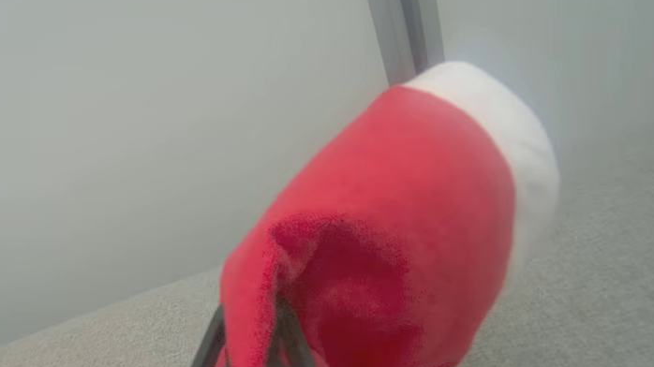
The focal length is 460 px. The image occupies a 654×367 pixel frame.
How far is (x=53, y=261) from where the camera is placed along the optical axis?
62.3cm

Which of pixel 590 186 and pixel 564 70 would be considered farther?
pixel 564 70

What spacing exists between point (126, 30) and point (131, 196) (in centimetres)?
20.2

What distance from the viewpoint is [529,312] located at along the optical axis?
0.246 metres

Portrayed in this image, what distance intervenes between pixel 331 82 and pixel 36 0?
314mm

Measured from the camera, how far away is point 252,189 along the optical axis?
0.599 meters

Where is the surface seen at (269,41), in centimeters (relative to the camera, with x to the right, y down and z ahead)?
(-6.2, -14.5, 51.4)

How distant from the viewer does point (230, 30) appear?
0.504 metres

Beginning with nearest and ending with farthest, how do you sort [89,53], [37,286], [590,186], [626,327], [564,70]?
[626,327]
[590,186]
[89,53]
[564,70]
[37,286]

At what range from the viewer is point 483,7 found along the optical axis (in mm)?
524

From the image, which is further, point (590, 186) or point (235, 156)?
point (235, 156)

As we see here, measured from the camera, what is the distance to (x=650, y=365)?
205 mm

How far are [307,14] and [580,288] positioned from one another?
0.368 metres

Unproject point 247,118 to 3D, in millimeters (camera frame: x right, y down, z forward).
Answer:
(-92, -73, 551)

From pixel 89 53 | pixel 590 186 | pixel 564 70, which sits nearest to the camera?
pixel 590 186

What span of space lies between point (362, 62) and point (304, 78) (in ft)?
0.205

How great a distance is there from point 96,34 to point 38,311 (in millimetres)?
459

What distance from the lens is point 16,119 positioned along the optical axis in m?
0.517

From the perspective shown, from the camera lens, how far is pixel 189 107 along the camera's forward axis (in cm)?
53.8

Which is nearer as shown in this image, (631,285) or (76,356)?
(631,285)

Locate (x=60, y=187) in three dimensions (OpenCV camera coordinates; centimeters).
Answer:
(-34.5, 0.1, 56.8)

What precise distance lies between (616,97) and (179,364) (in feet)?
1.813

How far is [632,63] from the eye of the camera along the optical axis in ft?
1.864
